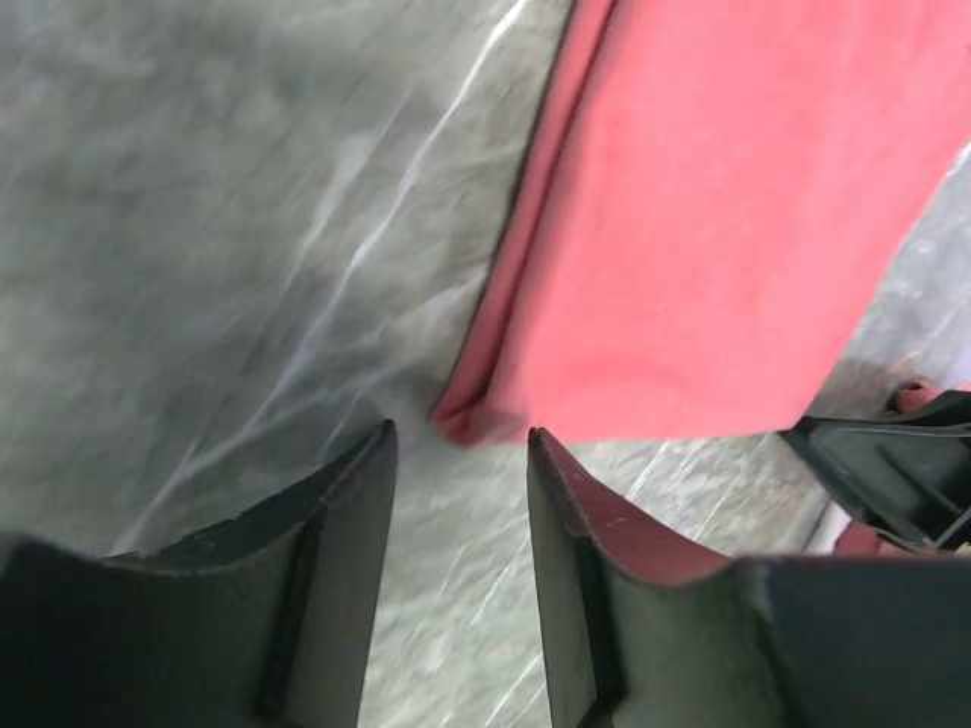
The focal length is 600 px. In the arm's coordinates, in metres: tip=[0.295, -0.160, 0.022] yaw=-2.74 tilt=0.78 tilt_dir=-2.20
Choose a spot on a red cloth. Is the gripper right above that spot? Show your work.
Red cloth: pixel (739, 158)
Spot straight below the gripper: (429, 415)
Gap right in the picture ≈ 0.106 m
Gap up in the picture ≈ 0.057 m
Picture right, in the arm's axes = (cos(yaw), sin(yaw)) = (cos(-2.74), sin(-2.74)) = (-0.920, -0.391)
Picture up, in the arm's axes = (-sin(yaw), cos(yaw)) = (0.391, -0.920)
Move = gap right × picture right + gap up × picture up = 0.106 × (-0.920, -0.391) + 0.057 × (0.391, -0.920) = (-0.075, -0.094) m
Target = tip + move = (0.295, -0.160) + (-0.075, -0.094) = (0.220, -0.254) m
Distance to move = √((-0.075)² + (-0.094)²) = 0.120 m
Lined up (within 0.02 m)? 0.120 ≥ 0.02, so no
